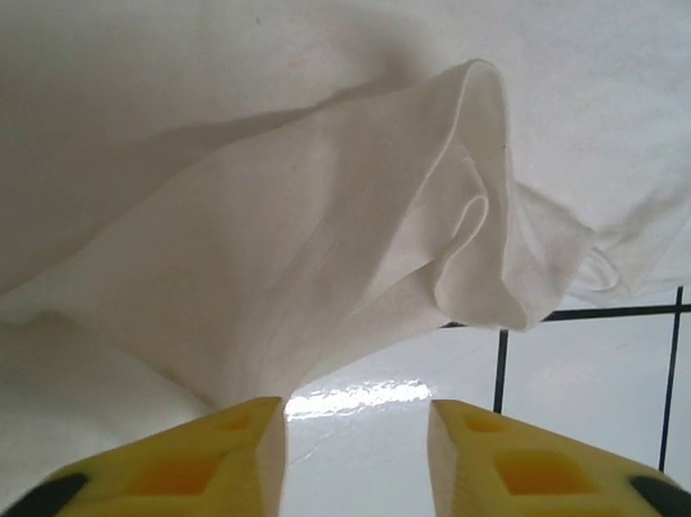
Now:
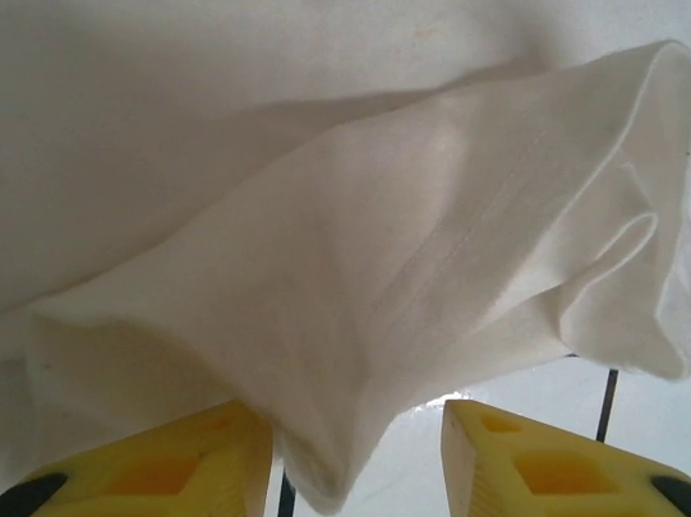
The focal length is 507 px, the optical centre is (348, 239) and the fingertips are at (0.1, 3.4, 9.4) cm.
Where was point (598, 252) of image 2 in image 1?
[452, 232]
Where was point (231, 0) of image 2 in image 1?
[127, 47]
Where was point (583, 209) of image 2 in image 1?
[439, 199]
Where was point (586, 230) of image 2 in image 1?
[444, 216]
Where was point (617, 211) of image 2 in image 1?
[461, 197]
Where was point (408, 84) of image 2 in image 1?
[289, 105]
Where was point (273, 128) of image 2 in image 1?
[175, 149]
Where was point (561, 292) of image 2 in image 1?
[434, 269]
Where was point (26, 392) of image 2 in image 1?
out of view
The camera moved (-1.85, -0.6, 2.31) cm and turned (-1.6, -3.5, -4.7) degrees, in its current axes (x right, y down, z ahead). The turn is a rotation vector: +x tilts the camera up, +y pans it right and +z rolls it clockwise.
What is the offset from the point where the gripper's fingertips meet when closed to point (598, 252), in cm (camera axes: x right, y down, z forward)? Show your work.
Same point in image 1: (452, 232)
Lens distortion: small
Corrected for the turn = (452, 232) rotated by (1.6, 3.5, 4.7) degrees = (486, 228)
Parallax in x = 486 - 598 = -112 px
Pixels from centre = 486 - 348 = 138 px
Depth = (focal length * move right - pixels from centre * move ahead) / parallax = (507 * (-1.85) - 138 * 2.31) / (-112) = (-937.95 - 318.78) / (-112) = -1256.73 / (-112) = 11.2 cm
Right of the camera = (x - centre x) * depth / focal length = (598 - 348) * 11.2 / 507 = 5.5 cm
Down from the camera = (y - centre y) * depth / focal length = (252 - 239) * 11.2 / 507 = 0.3 cm
From the fingertips = (right, down, depth) - fingertips = (5.5, 0.3, 11.2) - (0.1, 3.4, 9.4) = (5.4, -3.1, 1.8) cm
Would closing now pinch that exact spot? no
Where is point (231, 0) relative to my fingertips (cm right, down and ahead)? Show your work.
Same point in image 1: (127, 47)
Lens distortion: small
Corrected for the turn = (127, 47) rotated by (1.6, 3.5, 4.7) degrees = (177, 19)
Parallax in x = 177 - 231 = -54 px
Pixels from centre = 177 - 348 = -171 px
Depth = (focal length * move right - pixels from centre * move ahead) / parallax = (507 * (-1.85) - (-171) * 2.31) / (-54) = (-937.95 - (-395.01)) / (-54) = -542.94 / (-54) = 10.1 cm
Right of the camera = (x - centre x) * depth / focal length = (231 - 348) * 10.1 / 507 = -2.3 cm
Down from the camera = (y - centre y) * depth / focal length = (0 - 239) * 10.1 / 507 = -4.8 cm
From the fingertips = (right, down, depth) - fingertips = (-2.3, -4.8, 10.1) - (0.1, 3.4, 9.4) = (-2.4, -8.2, 0.7) cm
Would closing now pinch that exact spot? no
